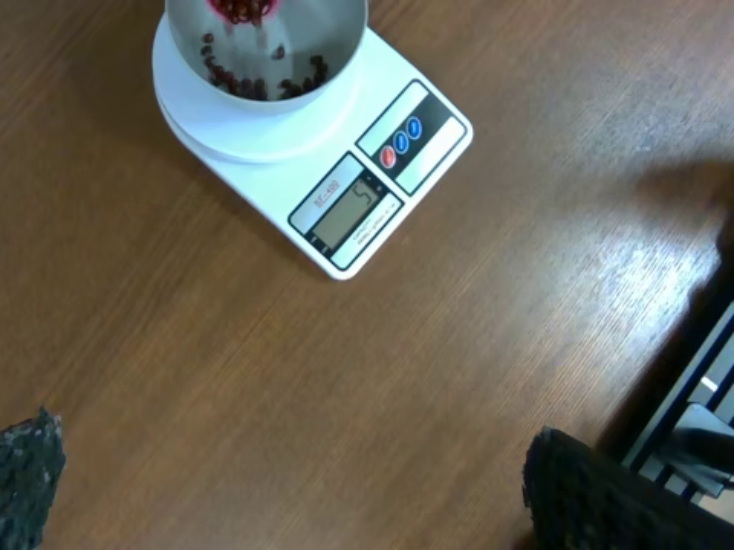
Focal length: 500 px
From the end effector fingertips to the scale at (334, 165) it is 27.9 centimetres.
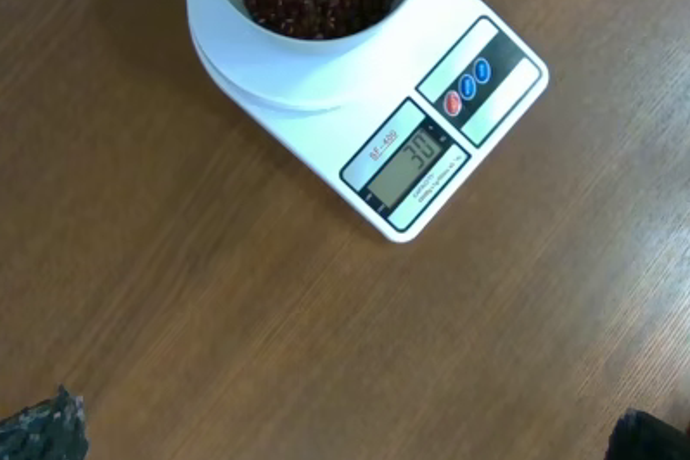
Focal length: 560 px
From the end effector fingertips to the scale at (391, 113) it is 28.0 centimetres.
